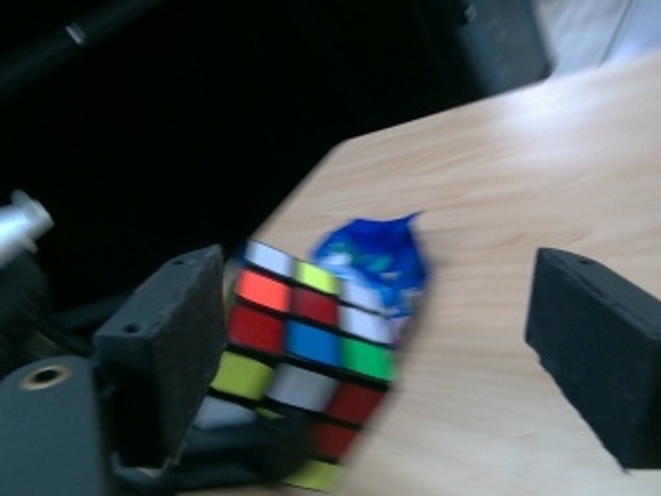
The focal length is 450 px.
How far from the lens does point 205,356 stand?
0.082 metres

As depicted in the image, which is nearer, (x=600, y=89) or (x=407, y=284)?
(x=407, y=284)

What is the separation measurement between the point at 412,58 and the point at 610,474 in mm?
1397

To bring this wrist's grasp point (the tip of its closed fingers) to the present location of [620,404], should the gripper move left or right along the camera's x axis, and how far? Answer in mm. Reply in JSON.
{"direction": "right", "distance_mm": 36}

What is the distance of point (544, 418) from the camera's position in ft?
0.699

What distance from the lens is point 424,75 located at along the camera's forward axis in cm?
141.3

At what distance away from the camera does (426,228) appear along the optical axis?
0.396 m

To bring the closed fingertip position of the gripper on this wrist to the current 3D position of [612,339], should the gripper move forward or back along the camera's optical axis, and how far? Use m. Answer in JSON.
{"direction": "back", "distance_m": 0.039}

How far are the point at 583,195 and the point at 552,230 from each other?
0.125ft

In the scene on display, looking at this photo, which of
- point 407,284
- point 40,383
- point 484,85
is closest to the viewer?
point 40,383

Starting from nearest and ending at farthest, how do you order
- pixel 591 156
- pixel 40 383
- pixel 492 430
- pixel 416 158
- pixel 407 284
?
pixel 40 383, pixel 492 430, pixel 407 284, pixel 591 156, pixel 416 158

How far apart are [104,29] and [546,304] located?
48.04 inches

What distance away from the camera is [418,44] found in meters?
1.358

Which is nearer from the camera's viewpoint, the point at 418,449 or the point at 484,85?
the point at 418,449

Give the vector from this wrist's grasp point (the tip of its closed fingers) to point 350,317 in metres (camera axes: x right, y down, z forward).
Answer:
(-0.004, 0.017, 0.041)

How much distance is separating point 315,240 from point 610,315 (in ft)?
1.438

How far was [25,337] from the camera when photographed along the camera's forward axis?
6.07 inches

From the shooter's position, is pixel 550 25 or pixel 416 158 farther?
pixel 550 25

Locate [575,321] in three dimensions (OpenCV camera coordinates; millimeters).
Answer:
(46, 14, 84)

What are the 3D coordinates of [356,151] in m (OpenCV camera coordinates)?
(0.038, -0.139, 0.652)

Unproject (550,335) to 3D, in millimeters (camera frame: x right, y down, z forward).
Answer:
(46, 18, 93)

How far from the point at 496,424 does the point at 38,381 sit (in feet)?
0.710

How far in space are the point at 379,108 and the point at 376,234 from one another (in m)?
1.247

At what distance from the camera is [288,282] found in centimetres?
15.4

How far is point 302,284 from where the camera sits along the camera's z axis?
156 millimetres

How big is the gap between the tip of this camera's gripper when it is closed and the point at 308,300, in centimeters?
4.4

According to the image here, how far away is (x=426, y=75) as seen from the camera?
4.629 feet
